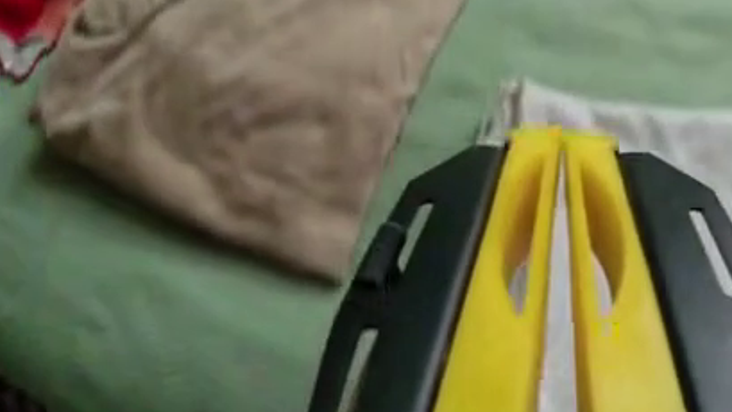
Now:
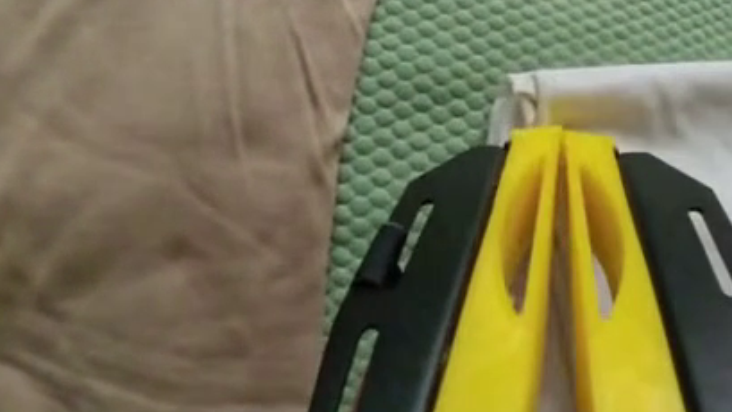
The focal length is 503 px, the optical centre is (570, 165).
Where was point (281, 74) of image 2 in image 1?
[390, 63]
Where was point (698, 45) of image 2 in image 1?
[609, 93]
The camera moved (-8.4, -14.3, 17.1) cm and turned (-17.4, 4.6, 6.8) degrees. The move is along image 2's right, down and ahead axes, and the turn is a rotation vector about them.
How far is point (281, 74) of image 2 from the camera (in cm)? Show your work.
Match in image 1: (390, 63)
Lens distortion: too large to triangulate
Estimated depth: about 17.4 cm
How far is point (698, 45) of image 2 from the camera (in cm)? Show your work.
Match in image 1: (609, 93)
Lens distortion: small
Corrected for the turn = (609, 93) rotated by (17.4, -4.6, -6.8) degrees = (551, -77)
Shift in x = 551 - 698 = -147 px
Pixels from centre = 551 - 570 = -19 px
Depth = (focal length * move right - pixels from centre * move ahead) / shift = (503 * (-8.4) - (-19) * 17.1) / (-147) = (-4225.2 - (-324.9)) / (-147) = -3900.3 / (-147) = 26.5 cm
